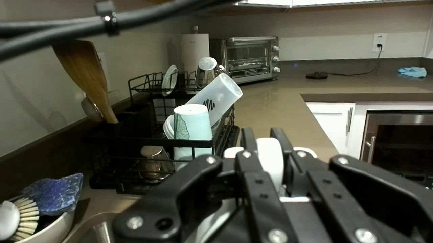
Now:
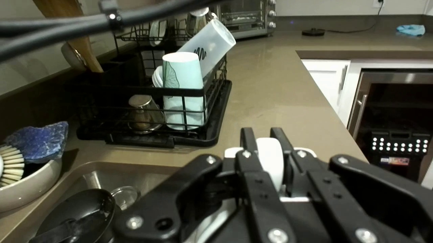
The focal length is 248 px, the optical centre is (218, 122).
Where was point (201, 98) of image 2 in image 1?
[210, 149]
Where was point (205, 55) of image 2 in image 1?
[213, 106]
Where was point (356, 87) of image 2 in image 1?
[363, 129]
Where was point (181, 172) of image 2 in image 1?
on the gripper
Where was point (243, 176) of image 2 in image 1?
on the gripper
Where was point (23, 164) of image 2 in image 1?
[37, 217]
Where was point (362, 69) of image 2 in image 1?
[367, 111]
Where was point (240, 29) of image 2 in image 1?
[246, 74]
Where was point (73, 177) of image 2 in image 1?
[84, 228]
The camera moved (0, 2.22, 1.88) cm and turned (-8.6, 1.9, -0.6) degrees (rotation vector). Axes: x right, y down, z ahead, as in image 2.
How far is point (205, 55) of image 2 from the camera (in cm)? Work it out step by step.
In image 1: (213, 106)
Lens distortion: small
Corrected for the turn = (213, 106) rotated by (8.6, -1.9, 0.6) degrees = (205, 68)
Disparity in y = 68 - 55 = 13 px
Pixels from centre = 68 - 122 = -54 px
Depth = (focal length * move down - pixels from centre * move ahead) / disparity = (248 * 2.22 - (-54) * 1.88) / 13 = (550.56 - (-101.52)) / 13 = 652.08 / 13 = 50.2 cm
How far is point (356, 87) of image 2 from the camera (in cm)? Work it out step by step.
In image 1: (363, 129)
Lens distortion: small
Corrected for the turn = (363, 129) rotated by (8.6, -1.9, 0.6) degrees = (353, 93)
Disparity in y = 93 - 87 = 6 px, too small to triangulate
Depth by eye ~ 103.1 cm
